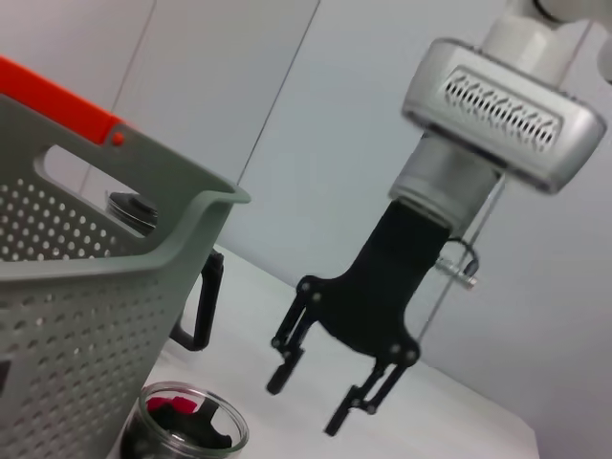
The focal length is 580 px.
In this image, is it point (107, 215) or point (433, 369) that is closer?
point (107, 215)

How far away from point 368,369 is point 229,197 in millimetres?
499

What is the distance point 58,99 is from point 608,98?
715 millimetres

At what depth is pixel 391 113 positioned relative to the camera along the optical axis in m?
0.887

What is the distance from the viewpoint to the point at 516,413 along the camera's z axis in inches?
33.75

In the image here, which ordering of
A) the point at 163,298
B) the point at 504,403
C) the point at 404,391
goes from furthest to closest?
the point at 504,403
the point at 404,391
the point at 163,298

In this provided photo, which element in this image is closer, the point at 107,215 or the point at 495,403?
the point at 107,215

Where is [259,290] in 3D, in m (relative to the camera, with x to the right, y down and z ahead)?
(-0.059, 0.083, 0.856)

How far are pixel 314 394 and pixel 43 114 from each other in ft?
1.222

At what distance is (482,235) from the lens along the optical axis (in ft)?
2.828

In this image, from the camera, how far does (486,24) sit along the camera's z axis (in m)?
0.841

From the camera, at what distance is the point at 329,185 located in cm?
92.4

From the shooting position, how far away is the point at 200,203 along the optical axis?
0.290m

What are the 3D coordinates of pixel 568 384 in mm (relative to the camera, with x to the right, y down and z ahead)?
(381, 215, 834)

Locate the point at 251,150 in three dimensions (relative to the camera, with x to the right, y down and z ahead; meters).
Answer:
(-0.078, -0.137, 0.961)

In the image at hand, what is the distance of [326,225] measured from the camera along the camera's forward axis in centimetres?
93.0

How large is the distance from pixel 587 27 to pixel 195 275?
28.67 inches

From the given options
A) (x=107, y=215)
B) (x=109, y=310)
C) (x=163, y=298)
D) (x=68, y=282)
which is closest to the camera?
(x=68, y=282)

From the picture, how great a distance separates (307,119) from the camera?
3.041 feet

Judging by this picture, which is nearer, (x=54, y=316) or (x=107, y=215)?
(x=54, y=316)

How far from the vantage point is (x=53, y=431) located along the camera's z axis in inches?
10.95

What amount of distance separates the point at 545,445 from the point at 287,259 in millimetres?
469

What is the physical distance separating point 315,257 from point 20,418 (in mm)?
706
